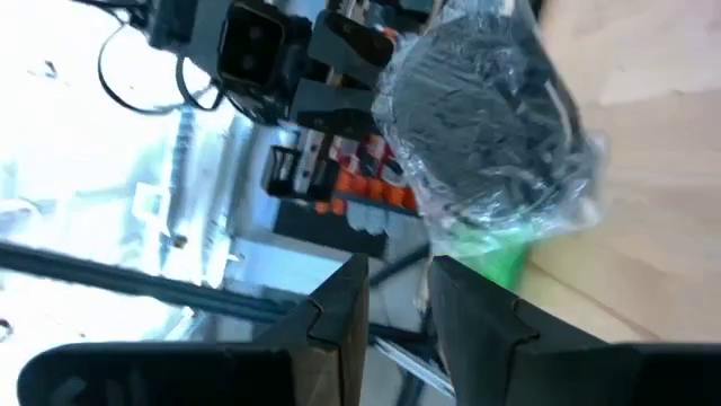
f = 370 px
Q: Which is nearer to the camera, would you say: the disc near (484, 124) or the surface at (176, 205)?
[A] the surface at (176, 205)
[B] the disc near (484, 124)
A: B
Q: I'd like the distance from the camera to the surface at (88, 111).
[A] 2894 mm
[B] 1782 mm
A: A
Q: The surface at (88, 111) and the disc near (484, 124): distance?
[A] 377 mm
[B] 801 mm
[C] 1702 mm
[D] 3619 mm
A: D
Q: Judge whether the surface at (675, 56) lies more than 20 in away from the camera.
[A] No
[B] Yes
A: A
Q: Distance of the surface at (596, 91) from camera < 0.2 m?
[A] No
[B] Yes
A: A
